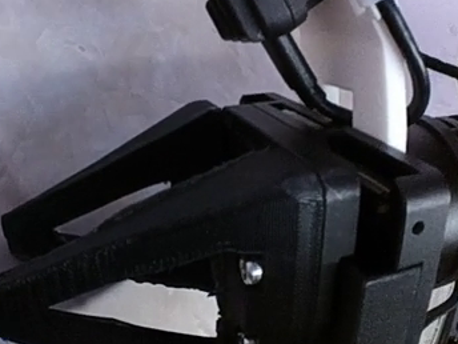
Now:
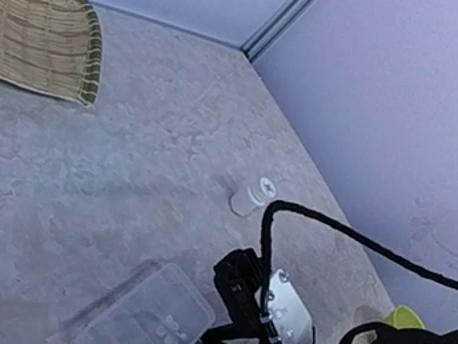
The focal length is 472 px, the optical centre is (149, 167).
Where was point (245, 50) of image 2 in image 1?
out of view
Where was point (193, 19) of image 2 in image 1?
out of view
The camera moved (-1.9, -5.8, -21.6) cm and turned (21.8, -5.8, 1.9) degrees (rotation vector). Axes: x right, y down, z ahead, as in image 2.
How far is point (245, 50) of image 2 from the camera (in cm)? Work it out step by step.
In image 1: out of view, so can't triangulate
Estimated depth: about 94.6 cm
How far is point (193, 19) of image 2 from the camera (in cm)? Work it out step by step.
In image 1: out of view, so can't triangulate
Estimated depth: about 80.4 cm
